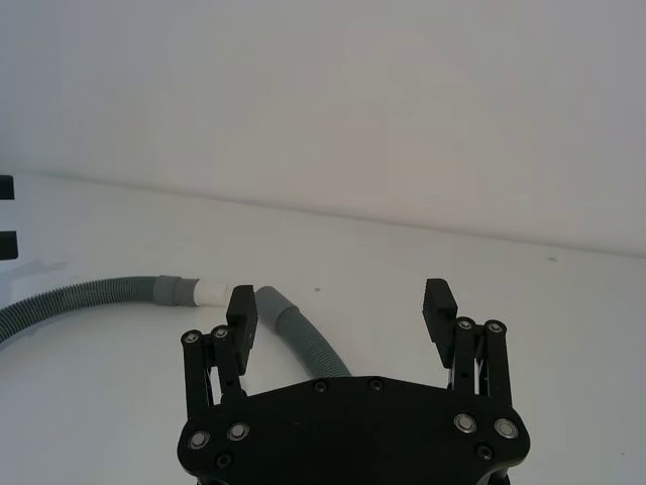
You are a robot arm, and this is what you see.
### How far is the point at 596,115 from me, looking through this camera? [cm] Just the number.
35.2

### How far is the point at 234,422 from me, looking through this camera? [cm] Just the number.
11.0

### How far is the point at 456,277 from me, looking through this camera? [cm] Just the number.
40.2

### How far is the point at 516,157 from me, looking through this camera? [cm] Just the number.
39.1

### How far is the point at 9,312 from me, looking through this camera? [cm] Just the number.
30.5

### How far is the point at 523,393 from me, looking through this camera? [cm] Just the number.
28.6

